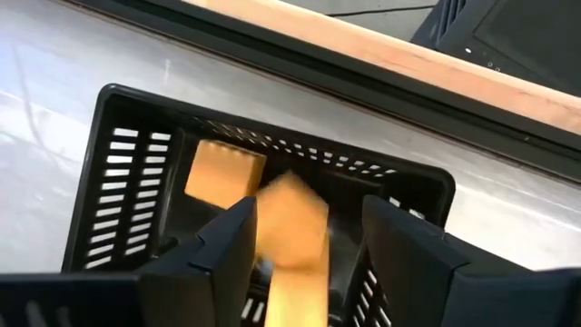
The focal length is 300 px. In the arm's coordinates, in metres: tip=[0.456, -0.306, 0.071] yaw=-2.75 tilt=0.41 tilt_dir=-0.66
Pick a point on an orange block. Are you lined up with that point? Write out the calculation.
Orange block: at (292, 239)
Going straight down, the gripper lands at: (329, 193)
Gap right in the picture ≈ -0.015 m
Gap up in the picture ≈ -0.019 m
Picture right, in the arm's axes = (cos(yaw), sin(yaw)) = (cos(-2.75), sin(-2.75)) = (-0.924, -0.382)
Picture up, in the arm's axes = (-sin(yaw), cos(yaw)) = (0.382, -0.924)
Move = gap right · picture right + gap up · picture up = -0.015 · (-0.924, -0.382) + (-0.019) · (0.382, -0.924) = (0.007, 0.023) m
New position = tip + move = (0.456, -0.306) + (0.007, 0.023) = (0.463, -0.283) m
Distance to move = √(0.007² + 0.023²) = 0.024 m
Lined up (within 0.02 m)? 0.024 ≥ 0.02, so no
